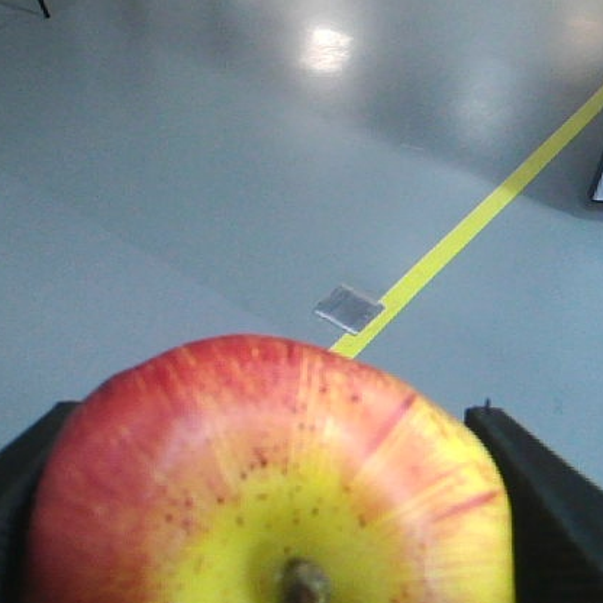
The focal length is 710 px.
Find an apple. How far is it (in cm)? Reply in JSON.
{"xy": [250, 492], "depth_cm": 9.1}
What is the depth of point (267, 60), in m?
2.579
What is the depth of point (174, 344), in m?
1.547
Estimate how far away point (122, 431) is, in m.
0.094
